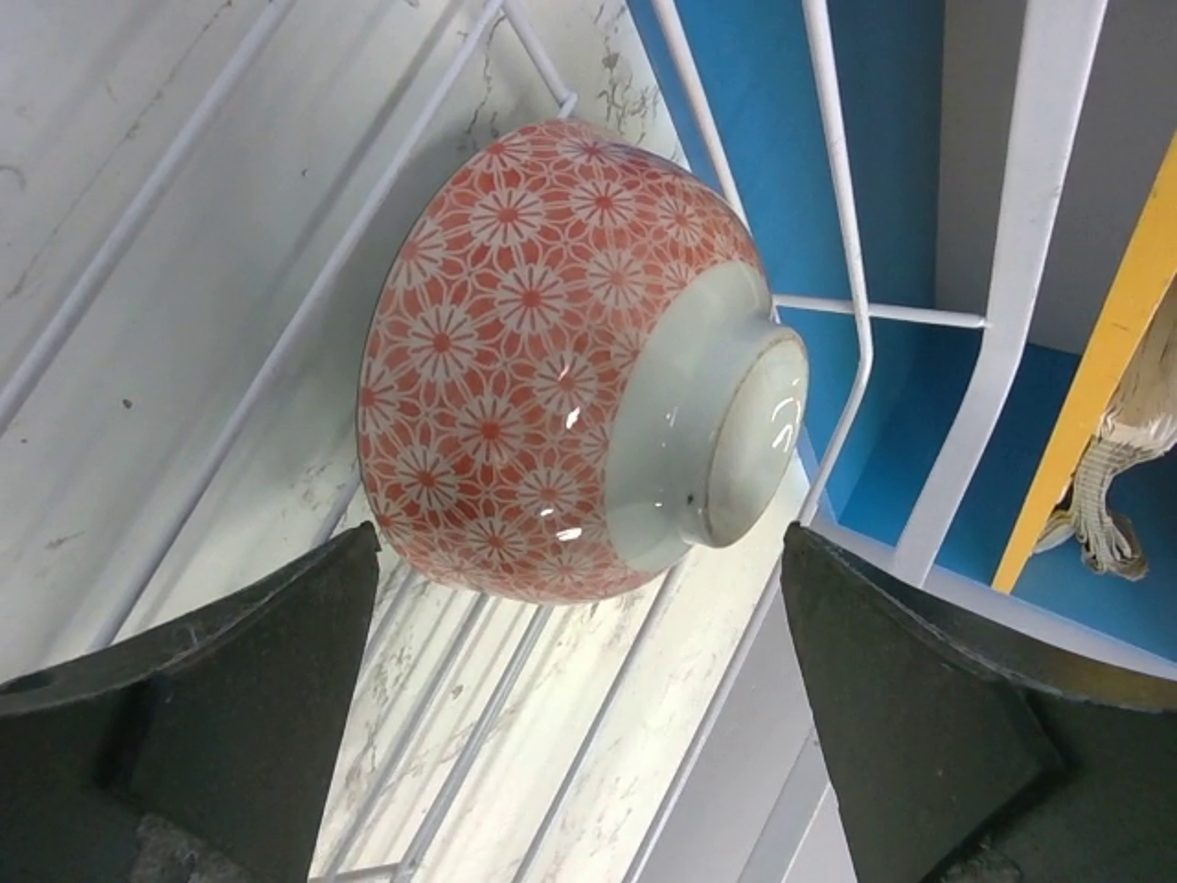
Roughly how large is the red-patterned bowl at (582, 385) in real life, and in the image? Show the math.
True span ≈ 9.3 cm
Edges: (511, 597), (657, 159)
Span in pixels = √((657 - 511)² + (597 - 159)²) = 462 px
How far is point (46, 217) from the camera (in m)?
0.11
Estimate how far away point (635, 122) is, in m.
0.22
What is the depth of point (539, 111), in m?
0.18
